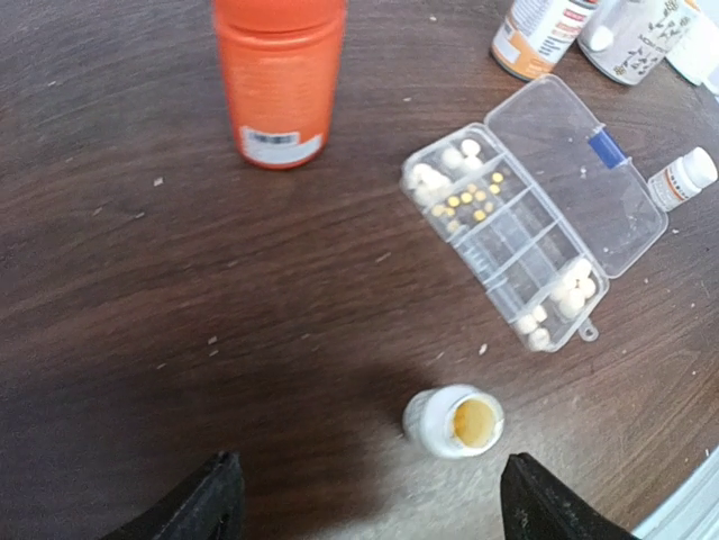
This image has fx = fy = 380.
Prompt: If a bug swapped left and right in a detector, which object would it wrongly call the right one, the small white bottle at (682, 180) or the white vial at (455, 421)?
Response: The white vial

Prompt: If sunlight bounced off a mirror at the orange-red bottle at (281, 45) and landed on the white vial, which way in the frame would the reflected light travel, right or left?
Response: Right

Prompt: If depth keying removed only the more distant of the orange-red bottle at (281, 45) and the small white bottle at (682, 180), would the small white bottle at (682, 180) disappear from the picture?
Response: Yes

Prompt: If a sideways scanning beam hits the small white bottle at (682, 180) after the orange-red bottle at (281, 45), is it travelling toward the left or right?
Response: Right

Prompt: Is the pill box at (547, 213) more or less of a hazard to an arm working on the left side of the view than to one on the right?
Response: Less

